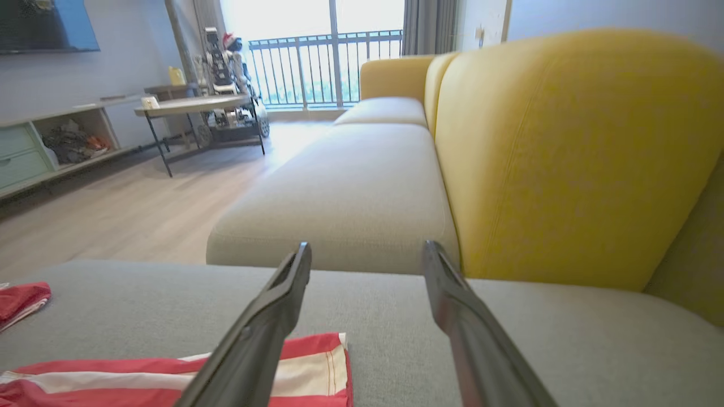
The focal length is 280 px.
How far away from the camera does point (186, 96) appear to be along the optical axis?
2627 mm

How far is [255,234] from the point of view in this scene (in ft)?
1.970

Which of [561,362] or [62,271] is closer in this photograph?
[561,362]

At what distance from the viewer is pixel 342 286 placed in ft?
1.272

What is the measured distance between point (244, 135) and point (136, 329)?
9.309ft

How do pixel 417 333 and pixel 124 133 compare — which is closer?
pixel 417 333

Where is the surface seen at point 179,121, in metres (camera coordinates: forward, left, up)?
(2.852, 1.893, 1.086)

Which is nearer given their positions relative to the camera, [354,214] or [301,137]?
[354,214]

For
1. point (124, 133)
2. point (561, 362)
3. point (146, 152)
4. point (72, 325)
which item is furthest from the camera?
point (146, 152)

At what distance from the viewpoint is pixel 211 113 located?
282.3 centimetres

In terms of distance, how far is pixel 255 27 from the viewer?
3.445 m

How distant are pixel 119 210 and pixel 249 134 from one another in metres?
1.530

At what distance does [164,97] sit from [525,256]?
316.3 cm

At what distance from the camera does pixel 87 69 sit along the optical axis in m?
2.135

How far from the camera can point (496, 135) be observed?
434 millimetres

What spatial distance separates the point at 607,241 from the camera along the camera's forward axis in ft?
1.392

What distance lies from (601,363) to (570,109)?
1.000 feet

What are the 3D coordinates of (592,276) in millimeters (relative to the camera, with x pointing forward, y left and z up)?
(456, -383, -84)

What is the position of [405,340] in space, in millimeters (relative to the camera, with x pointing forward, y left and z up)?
(301, -46, -123)

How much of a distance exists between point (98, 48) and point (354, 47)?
2.501 meters

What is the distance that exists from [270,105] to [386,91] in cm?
206.2

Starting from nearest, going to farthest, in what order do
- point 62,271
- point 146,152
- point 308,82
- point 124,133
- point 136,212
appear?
1. point 62,271
2. point 136,212
3. point 124,133
4. point 146,152
5. point 308,82

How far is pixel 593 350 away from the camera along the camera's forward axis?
290mm
